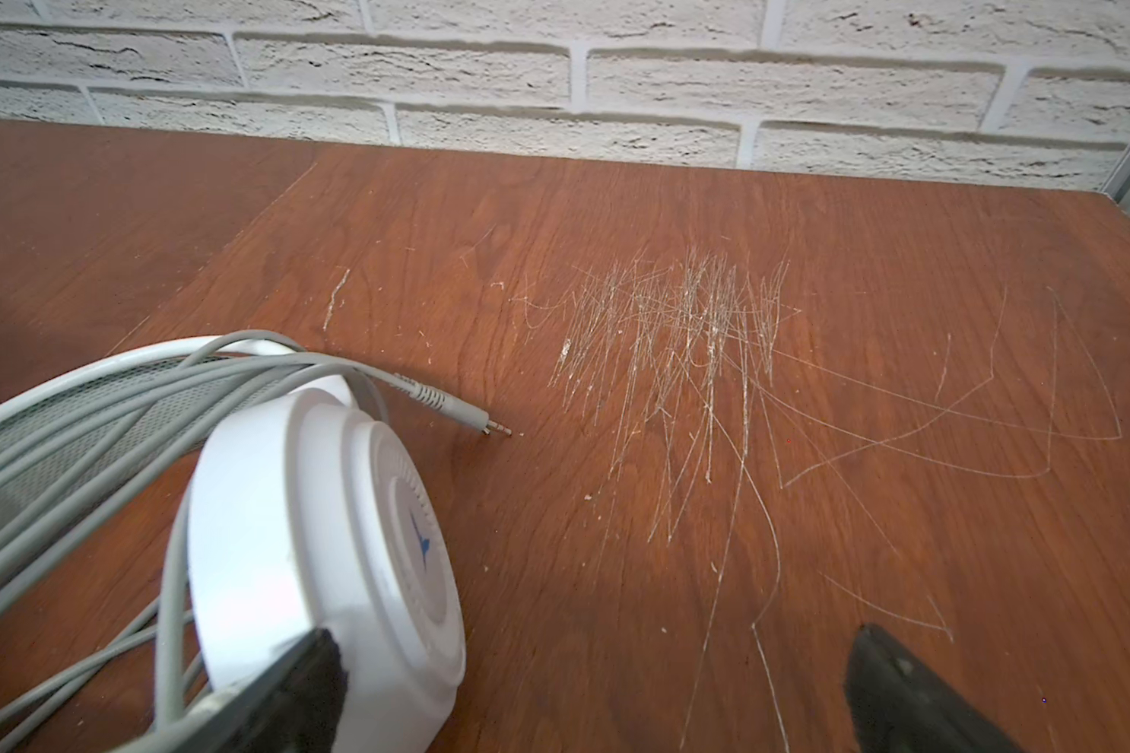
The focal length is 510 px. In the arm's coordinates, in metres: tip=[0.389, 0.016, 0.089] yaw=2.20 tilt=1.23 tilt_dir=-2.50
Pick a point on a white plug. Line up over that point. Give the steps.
White plug: at (459, 414)
Spot straight below the gripper: (599, 749)
Error right in the picture ≈ -0.057 m
Error up in the picture ≈ 0.110 m
Picture right, in the arm's axes = (cos(yaw), sin(yaw)) = (cos(2.20), sin(2.20)) = (-0.589, 0.808)
Picture up, in the arm's axes = (-sin(yaw), cos(yaw)) = (-0.808, -0.589)
Move = error right × picture right + error up × picture up = -0.057 × (-0.589, 0.808) + 0.110 × (-0.808, -0.589) = (-0.055, -0.111) m
New position = tip + move = (0.389, 0.016) + (-0.055, -0.111) = (0.334, -0.095) m
Distance to move = √((-0.055)² + (-0.111)²) = 0.124 m
Lined up to begin with (within 0.02 m)? 0.124 ≥ 0.02, so no
